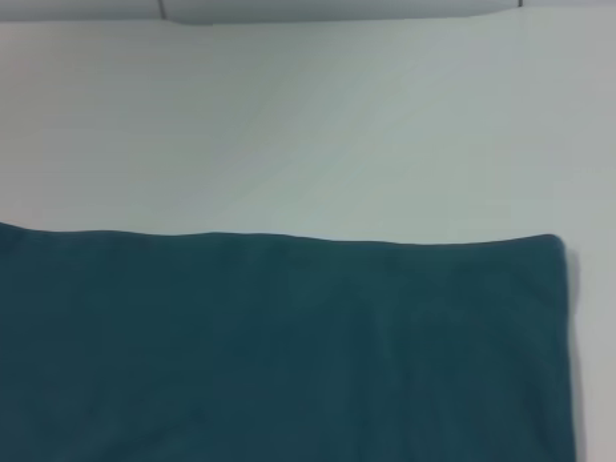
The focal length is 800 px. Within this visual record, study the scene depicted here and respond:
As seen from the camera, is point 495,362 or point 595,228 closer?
point 495,362

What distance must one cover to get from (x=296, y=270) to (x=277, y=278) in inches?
0.49

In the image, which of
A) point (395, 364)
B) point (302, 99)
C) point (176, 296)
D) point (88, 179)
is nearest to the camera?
point (395, 364)

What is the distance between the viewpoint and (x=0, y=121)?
0.701 metres

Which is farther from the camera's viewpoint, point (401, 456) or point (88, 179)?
point (88, 179)

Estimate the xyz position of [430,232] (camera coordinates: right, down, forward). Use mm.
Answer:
(73, 1, 481)

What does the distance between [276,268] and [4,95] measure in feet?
1.390

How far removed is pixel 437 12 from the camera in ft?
2.615

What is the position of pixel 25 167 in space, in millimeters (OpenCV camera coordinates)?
(-216, -49, 619)

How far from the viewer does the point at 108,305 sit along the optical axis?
17.79 inches

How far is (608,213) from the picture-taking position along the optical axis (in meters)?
0.476

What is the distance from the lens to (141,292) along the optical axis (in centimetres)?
45.9

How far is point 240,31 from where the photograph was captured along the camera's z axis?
2.756 ft

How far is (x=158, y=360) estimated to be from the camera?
0.409 m

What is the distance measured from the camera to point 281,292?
444 millimetres

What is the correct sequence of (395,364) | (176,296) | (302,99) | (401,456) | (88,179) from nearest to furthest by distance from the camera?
(401,456) < (395,364) < (176,296) < (88,179) < (302,99)

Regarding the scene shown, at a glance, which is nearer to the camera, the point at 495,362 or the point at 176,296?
the point at 495,362

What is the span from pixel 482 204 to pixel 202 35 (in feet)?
1.461

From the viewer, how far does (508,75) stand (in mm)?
663

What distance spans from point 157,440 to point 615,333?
22.0cm

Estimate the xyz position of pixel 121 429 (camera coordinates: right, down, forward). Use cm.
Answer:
(-8.5, 9.0, 37.1)

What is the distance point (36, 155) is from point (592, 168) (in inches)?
16.28

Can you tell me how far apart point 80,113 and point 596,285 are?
0.462 m
